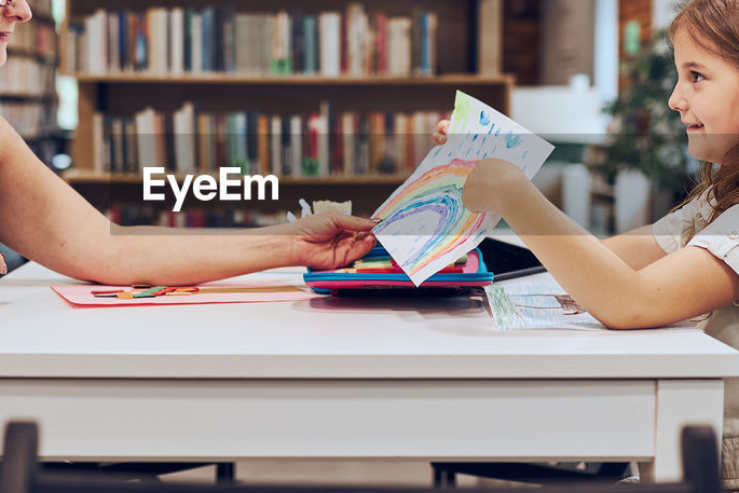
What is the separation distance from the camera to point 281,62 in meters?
3.51

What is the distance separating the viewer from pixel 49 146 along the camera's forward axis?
267 inches

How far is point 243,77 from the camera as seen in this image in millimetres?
3469

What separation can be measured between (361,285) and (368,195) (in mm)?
137

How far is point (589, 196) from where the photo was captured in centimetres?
481

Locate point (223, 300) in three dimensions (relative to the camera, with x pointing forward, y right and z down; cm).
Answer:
(114, -17, 6)

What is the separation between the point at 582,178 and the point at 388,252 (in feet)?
7.20

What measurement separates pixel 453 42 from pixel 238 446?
10.1 ft

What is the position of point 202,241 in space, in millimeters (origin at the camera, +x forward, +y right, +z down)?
(1267, -221, -7)

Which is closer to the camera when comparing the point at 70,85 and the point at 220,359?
the point at 220,359

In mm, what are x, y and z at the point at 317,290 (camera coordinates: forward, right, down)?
(1176, -63, 53)

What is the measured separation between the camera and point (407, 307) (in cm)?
112

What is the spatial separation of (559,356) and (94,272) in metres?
0.66

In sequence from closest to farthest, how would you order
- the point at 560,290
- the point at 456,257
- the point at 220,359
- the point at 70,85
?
the point at 220,359, the point at 456,257, the point at 560,290, the point at 70,85

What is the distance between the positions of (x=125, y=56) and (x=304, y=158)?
942mm

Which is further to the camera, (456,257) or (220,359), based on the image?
(456,257)

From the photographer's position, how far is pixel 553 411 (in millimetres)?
893

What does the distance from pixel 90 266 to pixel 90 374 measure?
1.43 feet

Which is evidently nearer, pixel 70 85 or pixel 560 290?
pixel 560 290

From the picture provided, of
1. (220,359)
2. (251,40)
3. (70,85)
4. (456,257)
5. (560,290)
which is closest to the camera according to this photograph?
(220,359)

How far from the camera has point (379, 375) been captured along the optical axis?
868 mm

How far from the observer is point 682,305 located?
0.99m

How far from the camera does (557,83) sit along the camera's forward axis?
8731 mm
